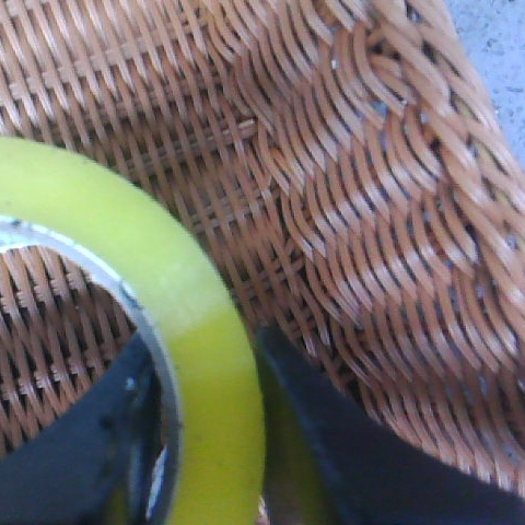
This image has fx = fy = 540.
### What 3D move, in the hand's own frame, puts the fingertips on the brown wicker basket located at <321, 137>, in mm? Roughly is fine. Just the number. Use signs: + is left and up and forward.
-33, 46, 54

